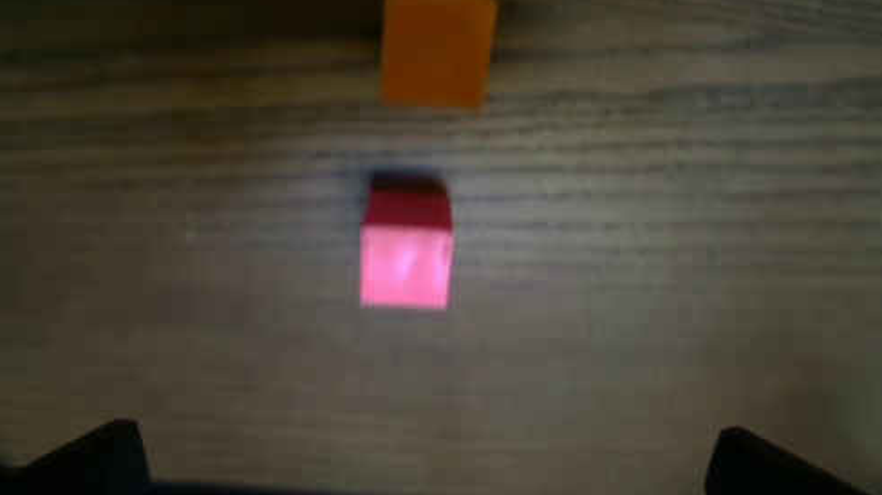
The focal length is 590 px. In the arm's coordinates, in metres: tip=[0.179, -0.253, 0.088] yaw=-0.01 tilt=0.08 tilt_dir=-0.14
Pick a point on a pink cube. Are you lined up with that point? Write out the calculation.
Pink cube: at (405, 235)
Spot straight below the gripper: (414, 255)
Error right in the image ≈ -0.002 m
Error up in the image ≈ 0.006 m
Image right, in the arm's axes = (cos(yaw), sin(yaw)) = (cos(-0.01), sin(-0.01)) = (1.000, -0.010)
Image up, in the arm's axes = (-sin(yaw), cos(yaw)) = (0.010, 1.000)
Move = error right * image right + error up * image up = -0.002 * (1.000, -0.010) + 0.006 * (0.010, 1.000) = (-0.002, 0.006) m
Goal = tip + move = (0.179, -0.253) + (-0.002, 0.006) = (0.177, -0.247) m
Length of the move = sqrt((-0.002)^2 + 0.006^2) = 0.006 m
Lined up (within 0.02 m)? 0.006 < 0.02, so yes
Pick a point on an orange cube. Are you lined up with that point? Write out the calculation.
Orange cube: at (438, 15)
Spot straight below the gripper: (414, 255)
Error right in the image ≈ 0.006 m
Error up in the image ≈ 0.061 m
Image right, in the arm's axes = (cos(yaw), sin(yaw)) = (cos(-0.01), sin(-0.01)) = (1.000, -0.010)
Image up, in the arm's axes = (-sin(yaw), cos(yaw)) = (0.010, 1.000)
Move = error right * image right + error up * image up = 0.006 * (1.000, -0.010) + 0.061 * (0.010, 1.000) = (0.007, 0.061) m
Goal = tip + move = (0.179, -0.253) + (0.007, 0.061) = (0.186, -0.192) m
Length of the move = sqrt(0.007^2 + 0.061^2) = 0.061 m
Lined up (within 0.02 m)? 0.061 >= 0.02, so no
